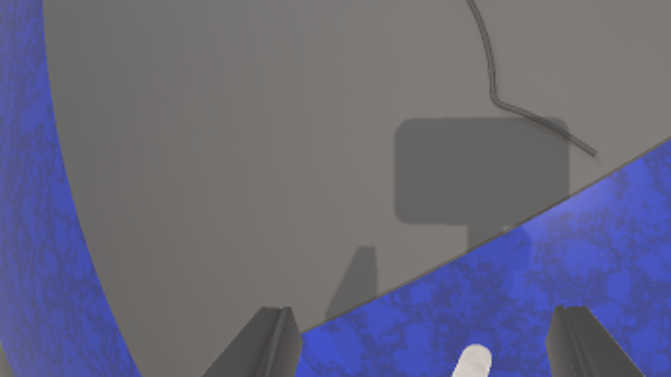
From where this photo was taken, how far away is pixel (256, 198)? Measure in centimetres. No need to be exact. 29 cm.
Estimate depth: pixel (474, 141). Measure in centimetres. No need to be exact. 22 cm.
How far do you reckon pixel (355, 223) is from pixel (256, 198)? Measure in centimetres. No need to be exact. 8 cm.
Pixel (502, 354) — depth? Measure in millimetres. 1065 mm.
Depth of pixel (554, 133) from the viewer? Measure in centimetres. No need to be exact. 20 cm.
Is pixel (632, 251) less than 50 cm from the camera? No.
